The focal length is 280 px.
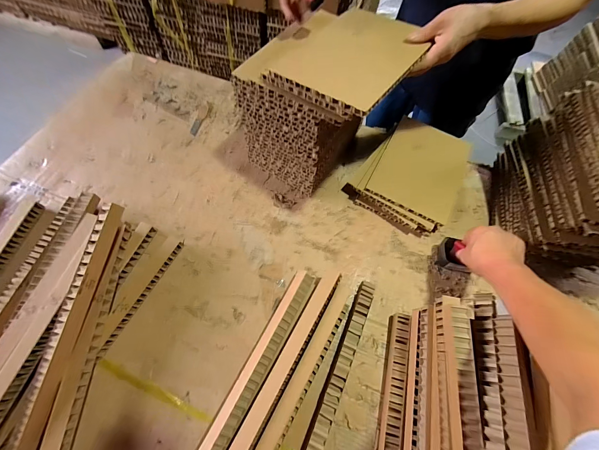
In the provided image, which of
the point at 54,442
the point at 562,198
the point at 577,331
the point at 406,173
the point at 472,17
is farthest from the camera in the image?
the point at 406,173

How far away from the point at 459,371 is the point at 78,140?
927 mm

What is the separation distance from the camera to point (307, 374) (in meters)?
0.441

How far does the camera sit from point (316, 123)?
455 mm

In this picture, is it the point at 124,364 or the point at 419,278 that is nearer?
the point at 124,364

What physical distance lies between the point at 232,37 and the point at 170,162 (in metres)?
0.537

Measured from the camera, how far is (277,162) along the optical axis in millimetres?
601

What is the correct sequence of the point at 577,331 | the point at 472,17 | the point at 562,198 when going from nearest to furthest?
1. the point at 577,331
2. the point at 472,17
3. the point at 562,198

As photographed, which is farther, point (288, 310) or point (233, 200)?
point (233, 200)

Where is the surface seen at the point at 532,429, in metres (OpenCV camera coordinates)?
(0.259, 0.227, 0.307)

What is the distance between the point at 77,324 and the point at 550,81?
7.359 ft

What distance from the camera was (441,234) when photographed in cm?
60.2

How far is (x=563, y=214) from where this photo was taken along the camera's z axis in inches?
18.55

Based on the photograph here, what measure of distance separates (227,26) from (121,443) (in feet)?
3.539

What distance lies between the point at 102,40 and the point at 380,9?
2.003 metres

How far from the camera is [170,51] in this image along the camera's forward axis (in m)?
1.099

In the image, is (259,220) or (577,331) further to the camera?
(259,220)

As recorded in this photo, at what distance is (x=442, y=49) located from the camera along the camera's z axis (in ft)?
1.427

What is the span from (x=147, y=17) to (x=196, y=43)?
20.0 cm

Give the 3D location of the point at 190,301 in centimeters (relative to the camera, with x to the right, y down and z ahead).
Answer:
(-20.8, 14.6, 52.5)

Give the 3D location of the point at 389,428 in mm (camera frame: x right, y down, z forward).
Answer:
(141, 317, 430)

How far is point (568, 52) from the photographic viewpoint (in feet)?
4.755

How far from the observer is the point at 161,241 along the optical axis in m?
0.572
